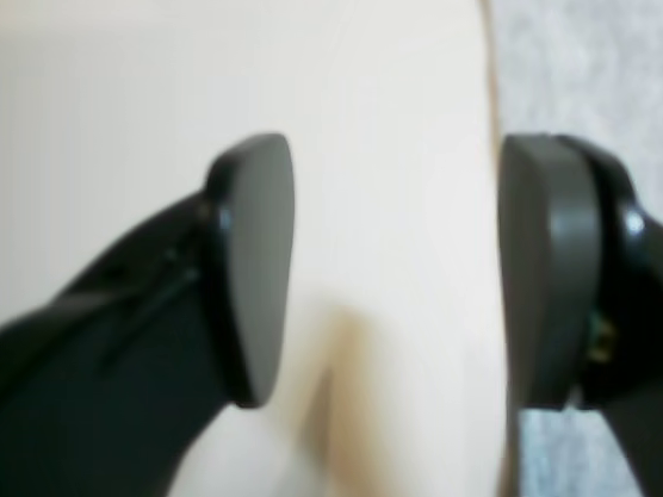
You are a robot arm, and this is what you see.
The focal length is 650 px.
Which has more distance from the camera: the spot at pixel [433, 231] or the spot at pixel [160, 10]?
The spot at pixel [160, 10].
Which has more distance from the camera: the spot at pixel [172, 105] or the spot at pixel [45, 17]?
The spot at pixel [45, 17].
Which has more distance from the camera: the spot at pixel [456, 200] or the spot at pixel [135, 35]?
The spot at pixel [135, 35].
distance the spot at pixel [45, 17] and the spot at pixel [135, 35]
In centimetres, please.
~7.0 cm.
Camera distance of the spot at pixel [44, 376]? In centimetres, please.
~6.8 cm.
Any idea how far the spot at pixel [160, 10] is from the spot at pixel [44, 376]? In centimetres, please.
~25.8 cm.
